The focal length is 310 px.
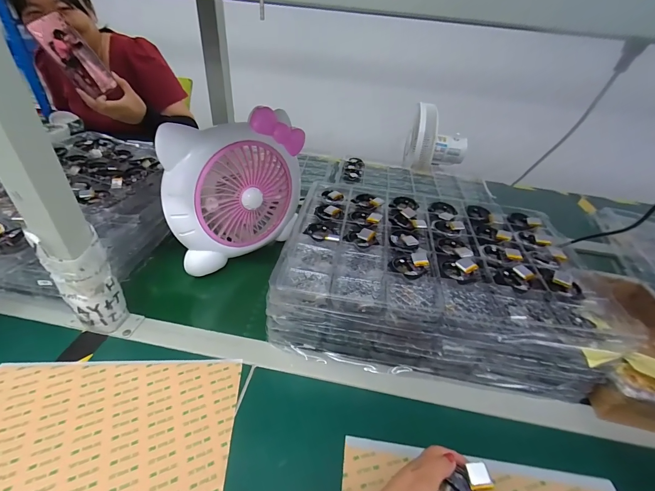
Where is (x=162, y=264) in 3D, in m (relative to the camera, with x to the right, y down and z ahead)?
(-0.327, 0.037, 0.622)

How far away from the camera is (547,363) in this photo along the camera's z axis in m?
0.392

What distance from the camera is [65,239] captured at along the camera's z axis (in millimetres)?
353

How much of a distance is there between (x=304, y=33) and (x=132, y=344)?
1.422m

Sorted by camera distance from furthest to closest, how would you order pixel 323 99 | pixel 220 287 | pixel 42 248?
1. pixel 323 99
2. pixel 220 287
3. pixel 42 248

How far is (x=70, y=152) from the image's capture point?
2.173 feet

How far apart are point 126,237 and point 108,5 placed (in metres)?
1.360

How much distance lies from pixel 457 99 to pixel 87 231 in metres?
1.159

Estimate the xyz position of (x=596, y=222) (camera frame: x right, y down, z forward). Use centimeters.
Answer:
(70.1, -6.0, 81.8)

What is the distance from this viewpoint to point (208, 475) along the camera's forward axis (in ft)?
1.067

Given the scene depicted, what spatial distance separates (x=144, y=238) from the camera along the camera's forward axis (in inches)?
22.02

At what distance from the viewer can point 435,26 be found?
1.062 m

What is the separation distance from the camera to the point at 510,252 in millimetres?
474

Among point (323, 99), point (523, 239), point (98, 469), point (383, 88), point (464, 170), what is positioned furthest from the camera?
point (323, 99)

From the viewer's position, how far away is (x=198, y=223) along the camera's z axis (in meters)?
0.504

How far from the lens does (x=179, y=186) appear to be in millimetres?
480

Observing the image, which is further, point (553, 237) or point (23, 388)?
point (553, 237)

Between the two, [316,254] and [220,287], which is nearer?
[316,254]

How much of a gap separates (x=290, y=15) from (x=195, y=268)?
1.295m

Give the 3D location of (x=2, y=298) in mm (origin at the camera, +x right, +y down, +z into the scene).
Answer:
(-485, 80, 469)

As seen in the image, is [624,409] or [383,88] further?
[383,88]

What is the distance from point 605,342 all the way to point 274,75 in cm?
157.1

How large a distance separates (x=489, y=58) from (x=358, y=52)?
1.922 ft
